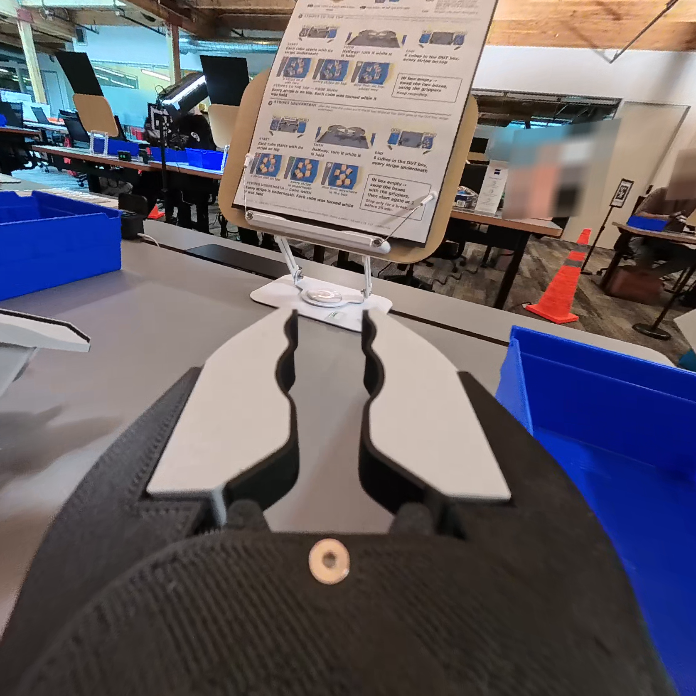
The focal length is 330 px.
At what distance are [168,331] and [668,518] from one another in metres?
0.54

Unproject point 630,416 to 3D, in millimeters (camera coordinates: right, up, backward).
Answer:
(273, -63, -346)

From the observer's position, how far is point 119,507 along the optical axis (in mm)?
60

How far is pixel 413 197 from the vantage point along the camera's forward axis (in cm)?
42.3

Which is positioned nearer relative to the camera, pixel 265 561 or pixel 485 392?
pixel 265 561

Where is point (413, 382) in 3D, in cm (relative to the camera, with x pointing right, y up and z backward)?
(1.7, -0.9, -9.3)

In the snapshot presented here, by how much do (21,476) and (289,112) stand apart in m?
0.51

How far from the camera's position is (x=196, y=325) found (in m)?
0.45

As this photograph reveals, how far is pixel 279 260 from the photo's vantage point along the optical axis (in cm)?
76.3

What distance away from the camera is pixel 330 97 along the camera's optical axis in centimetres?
44.4

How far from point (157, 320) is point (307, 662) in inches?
19.11

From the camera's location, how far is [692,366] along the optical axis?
2235 millimetres

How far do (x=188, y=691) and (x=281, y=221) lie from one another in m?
0.47

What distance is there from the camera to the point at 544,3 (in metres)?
4.61

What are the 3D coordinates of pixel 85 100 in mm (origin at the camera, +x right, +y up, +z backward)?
(-1770, 1677, -2060)

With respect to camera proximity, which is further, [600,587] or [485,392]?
[485,392]

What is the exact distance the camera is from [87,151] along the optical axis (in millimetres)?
2410

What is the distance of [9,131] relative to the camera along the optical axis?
3.00 meters

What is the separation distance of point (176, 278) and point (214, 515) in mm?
613

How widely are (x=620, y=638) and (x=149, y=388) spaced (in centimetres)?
37.0

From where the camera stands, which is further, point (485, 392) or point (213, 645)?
point (485, 392)
